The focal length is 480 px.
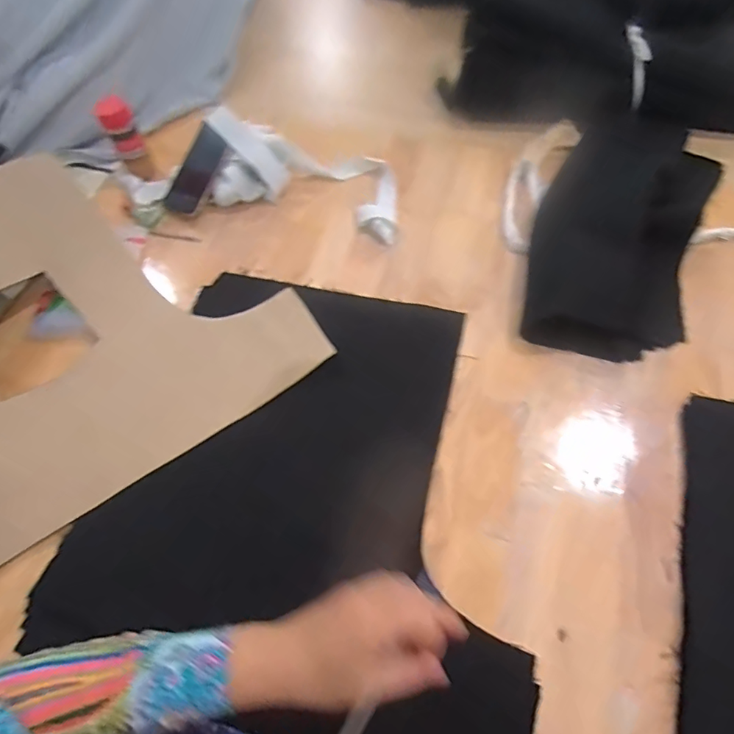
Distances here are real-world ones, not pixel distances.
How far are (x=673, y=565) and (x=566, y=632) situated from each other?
0.120 metres

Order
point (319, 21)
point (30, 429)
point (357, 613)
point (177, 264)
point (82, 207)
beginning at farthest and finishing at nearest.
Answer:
point (319, 21), point (82, 207), point (177, 264), point (30, 429), point (357, 613)

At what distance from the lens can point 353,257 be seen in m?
0.634

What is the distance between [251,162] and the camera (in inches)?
26.23

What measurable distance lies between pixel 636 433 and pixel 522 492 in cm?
13.7

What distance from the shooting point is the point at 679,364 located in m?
0.541

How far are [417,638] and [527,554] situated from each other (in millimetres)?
170

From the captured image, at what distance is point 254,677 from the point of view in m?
0.312

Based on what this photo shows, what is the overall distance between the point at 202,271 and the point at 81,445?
0.830 ft

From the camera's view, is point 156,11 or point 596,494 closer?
point 596,494

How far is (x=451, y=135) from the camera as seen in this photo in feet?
2.475

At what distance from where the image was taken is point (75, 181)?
686 millimetres

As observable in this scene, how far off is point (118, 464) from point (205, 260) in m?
0.273

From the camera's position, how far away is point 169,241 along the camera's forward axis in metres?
0.651

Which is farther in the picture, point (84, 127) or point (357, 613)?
point (84, 127)

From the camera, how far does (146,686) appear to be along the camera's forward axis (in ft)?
1.022

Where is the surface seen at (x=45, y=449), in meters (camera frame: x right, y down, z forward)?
(-0.362, 0.092, 0.543)

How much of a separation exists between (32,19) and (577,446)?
908 millimetres

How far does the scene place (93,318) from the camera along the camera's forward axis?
577 mm

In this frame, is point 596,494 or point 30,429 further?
point 30,429

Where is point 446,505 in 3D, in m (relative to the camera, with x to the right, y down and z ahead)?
(0.078, 0.137, 0.479)

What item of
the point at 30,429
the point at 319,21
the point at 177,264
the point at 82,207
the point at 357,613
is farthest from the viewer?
the point at 319,21

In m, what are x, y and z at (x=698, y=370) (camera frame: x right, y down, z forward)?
(0.369, 0.004, 0.538)
